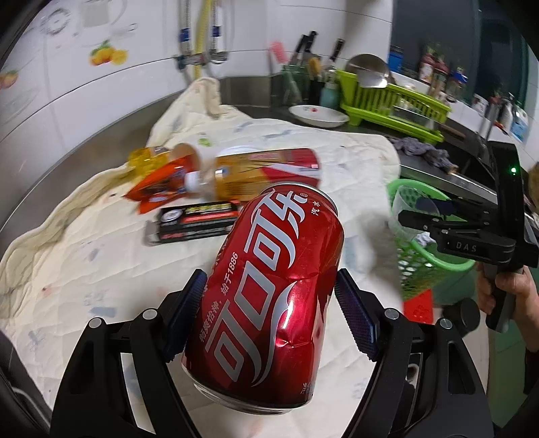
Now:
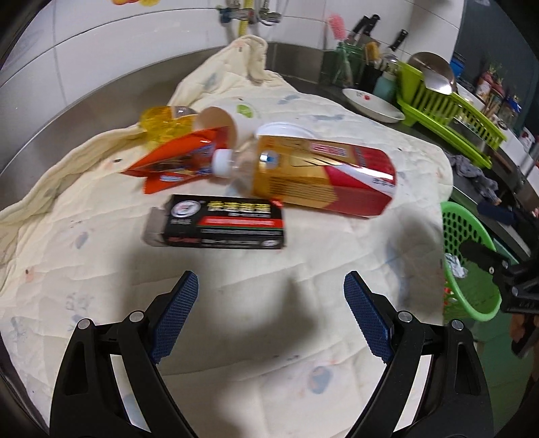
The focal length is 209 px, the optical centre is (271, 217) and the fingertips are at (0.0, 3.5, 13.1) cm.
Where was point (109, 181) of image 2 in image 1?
[109, 210]
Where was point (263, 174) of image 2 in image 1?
[221, 182]
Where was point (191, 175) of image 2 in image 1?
[172, 195]
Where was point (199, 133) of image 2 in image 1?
[172, 162]
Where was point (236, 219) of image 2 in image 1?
[207, 215]
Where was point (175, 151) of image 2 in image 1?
[157, 177]
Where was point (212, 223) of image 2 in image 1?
[191, 221]
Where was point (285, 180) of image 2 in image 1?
[237, 183]
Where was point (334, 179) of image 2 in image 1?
[270, 175]
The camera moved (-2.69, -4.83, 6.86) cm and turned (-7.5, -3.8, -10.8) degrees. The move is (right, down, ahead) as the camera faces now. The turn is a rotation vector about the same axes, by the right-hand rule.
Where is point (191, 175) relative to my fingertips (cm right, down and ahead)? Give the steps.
Match in image 1: (172, 195)
Lens distortion: too large to triangulate
Estimated depth ≈ 21.0 cm
Right of the camera ≈ -8.6 cm
Down from the camera ≈ -4.5 cm
From the fingertips = (right, down, depth) − fingertips = (-8.6, -4.5, 21.0) − (0.0, 3.5, 13.1) = (-8.6, -8.0, 7.9) cm
Between the fingers? no
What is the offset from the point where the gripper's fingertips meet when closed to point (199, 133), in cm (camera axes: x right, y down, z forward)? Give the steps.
Match in image 1: (172, 162)
Lens distortion: too large to triangulate
Estimated depth ≈ 17.3 cm
Right of the camera ≈ -6.6 cm
Down from the camera ≈ -7.8 cm
From the fingertips = (right, down, depth) − fingertips = (-6.6, -7.8, 17.3) − (0.0, 3.5, 13.1) = (-6.6, -11.3, 4.2) cm
Between the fingers? no
